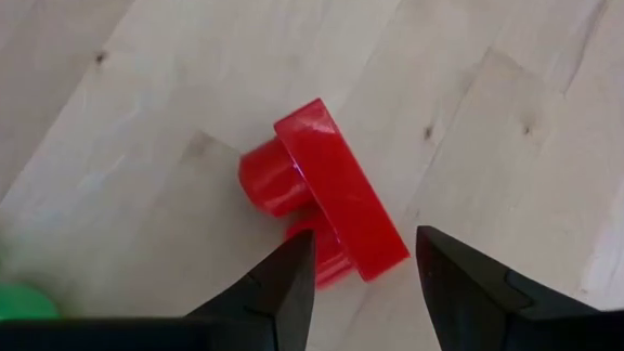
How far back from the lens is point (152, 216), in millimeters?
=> 137 mm
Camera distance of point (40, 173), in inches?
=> 5.2 in
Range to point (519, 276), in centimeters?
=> 6.9 cm
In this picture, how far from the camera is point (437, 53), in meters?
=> 0.158 m
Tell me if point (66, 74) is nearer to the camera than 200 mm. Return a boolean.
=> true
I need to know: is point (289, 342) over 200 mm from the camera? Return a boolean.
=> false
